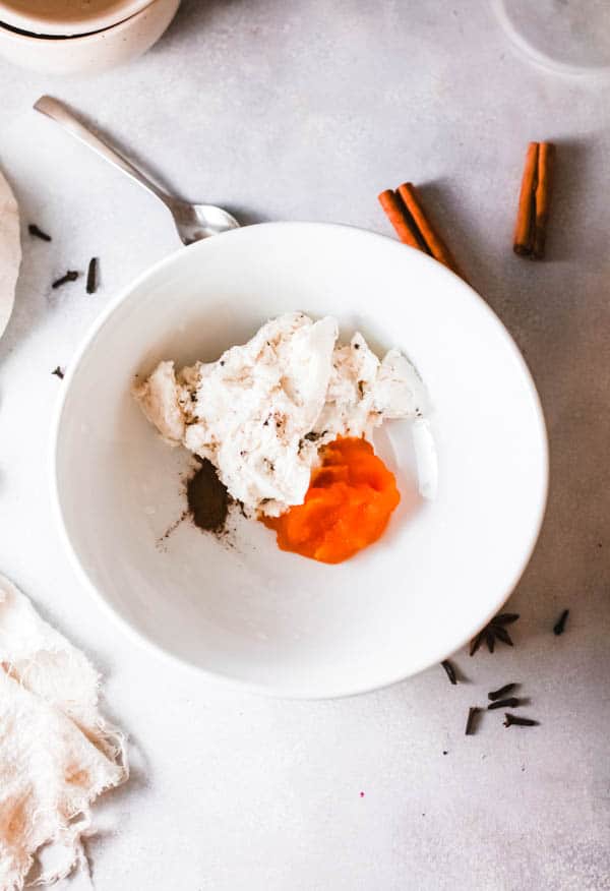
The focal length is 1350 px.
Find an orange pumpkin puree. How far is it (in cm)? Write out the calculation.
Pixel: (340, 505)
Endpoints: (298, 552), (380, 459)
Apparent span = sqrt((380 - 298)^2 + (552 - 459)^2) = 124 px
Actual span: about 6.5 cm
Depth = focal length * actual span / apparent span = 1350 * 6.5 / 124 = 70.8 cm
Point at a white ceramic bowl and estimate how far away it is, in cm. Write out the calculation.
Pixel: (264, 581)
Endpoints: (57, 447), (545, 487)
Apparent span = sqrt((545 - 57)^2 + (487 - 447)^2) = 490 px
Actual span: about 24.9 cm
Depth = focal length * actual span / apparent span = 1350 * 24.9 / 490 = 68.6 cm
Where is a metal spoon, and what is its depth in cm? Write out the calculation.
Pixel: (178, 210)
Endpoints: (38, 102), (217, 234)
Apparent span = sqrt((217 - 38)^2 + (234 - 102)^2) = 222 px
Actual span: about 12.0 cm
Depth = focal length * actual span / apparent span = 1350 * 12.0 / 222 = 73.0 cm
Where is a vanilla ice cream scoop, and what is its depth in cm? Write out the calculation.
Pixel: (279, 406)
Endpoints: (159, 430), (417, 375)
Apparent span = sqrt((417 - 159)^2 + (430 - 375)^2) = 264 px
Actual span: about 13.5 cm
Depth = focal length * actual span / apparent span = 1350 * 13.5 / 264 = 69.0 cm
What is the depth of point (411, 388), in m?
0.709
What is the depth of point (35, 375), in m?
0.737
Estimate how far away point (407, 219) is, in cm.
73.9
